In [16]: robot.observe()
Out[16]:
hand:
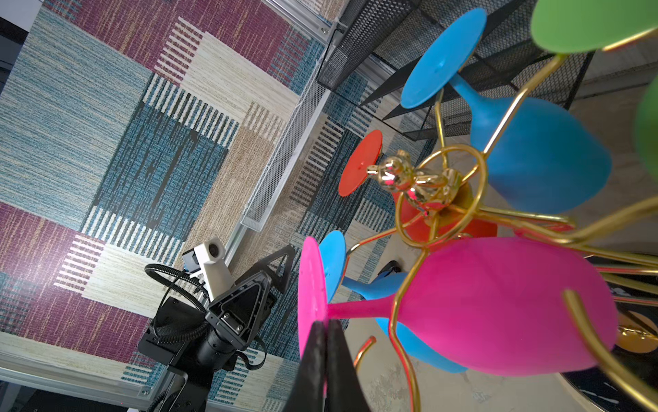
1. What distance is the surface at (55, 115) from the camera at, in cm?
50.8
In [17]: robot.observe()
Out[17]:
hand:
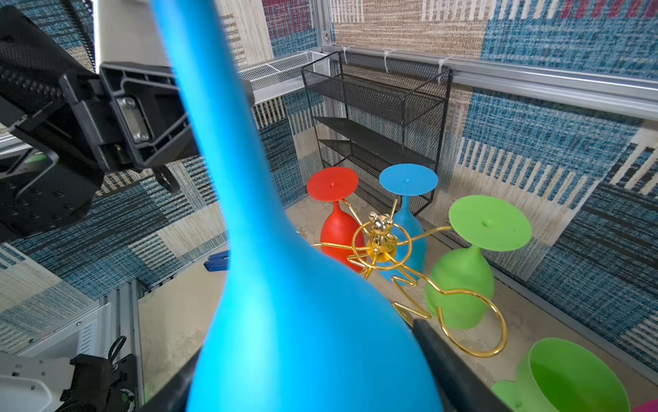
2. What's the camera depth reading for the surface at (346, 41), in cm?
61.7
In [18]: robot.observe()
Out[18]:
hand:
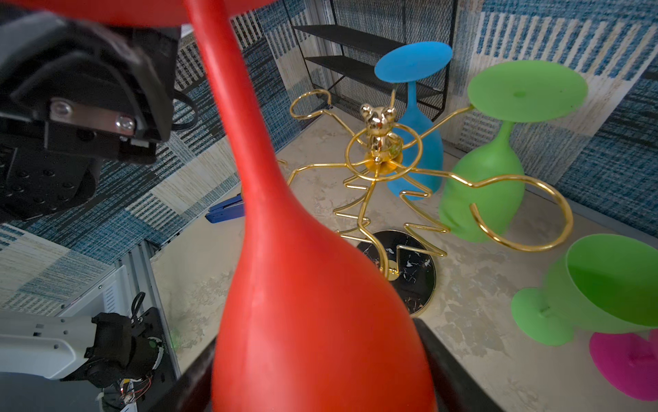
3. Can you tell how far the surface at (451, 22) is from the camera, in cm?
41.2
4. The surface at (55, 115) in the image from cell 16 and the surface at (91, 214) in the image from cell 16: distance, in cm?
21.2
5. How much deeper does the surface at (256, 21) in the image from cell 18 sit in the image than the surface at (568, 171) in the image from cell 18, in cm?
15.0
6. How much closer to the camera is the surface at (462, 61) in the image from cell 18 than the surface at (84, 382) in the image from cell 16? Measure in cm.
13.6
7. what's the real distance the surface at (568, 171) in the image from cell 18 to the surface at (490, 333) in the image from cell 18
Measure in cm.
31.4
